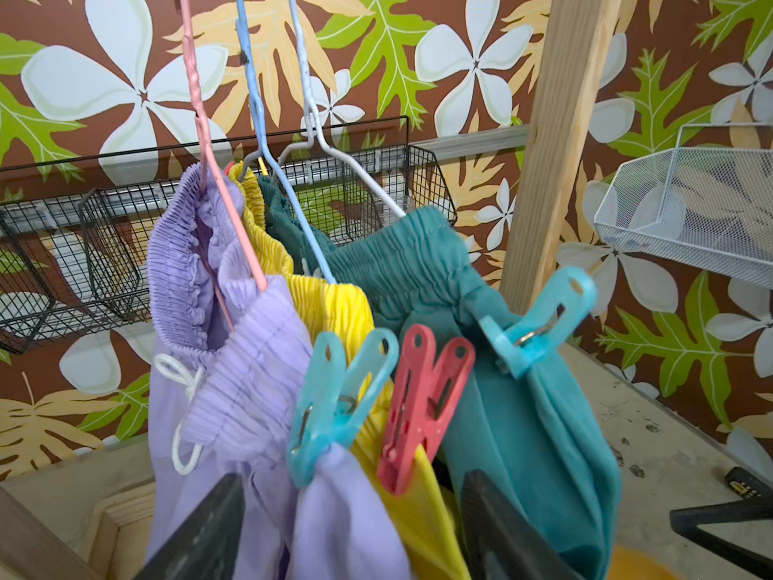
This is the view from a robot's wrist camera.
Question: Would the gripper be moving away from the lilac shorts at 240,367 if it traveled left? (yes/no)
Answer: no

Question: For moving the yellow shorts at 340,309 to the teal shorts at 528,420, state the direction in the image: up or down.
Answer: down

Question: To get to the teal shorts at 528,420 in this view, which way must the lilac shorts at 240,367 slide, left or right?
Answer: right

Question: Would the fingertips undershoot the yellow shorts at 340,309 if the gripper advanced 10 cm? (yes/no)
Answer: no

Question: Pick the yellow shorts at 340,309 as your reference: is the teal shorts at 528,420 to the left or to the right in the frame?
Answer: right

